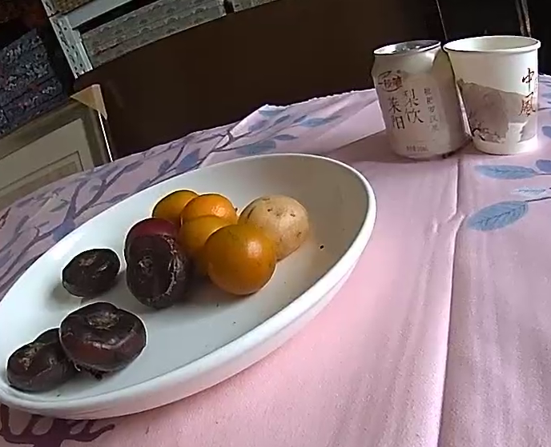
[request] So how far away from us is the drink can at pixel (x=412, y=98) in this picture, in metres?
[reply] 0.359 metres
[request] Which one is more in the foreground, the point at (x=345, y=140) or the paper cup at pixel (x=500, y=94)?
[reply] the paper cup at pixel (x=500, y=94)
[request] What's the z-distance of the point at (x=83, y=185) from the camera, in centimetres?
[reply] 61.2 centimetres
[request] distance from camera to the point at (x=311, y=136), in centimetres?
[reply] 50.0 centimetres
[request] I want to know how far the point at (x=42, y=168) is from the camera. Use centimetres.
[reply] 129.1 centimetres
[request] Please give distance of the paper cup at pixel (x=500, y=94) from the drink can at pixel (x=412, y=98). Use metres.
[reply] 0.067 metres
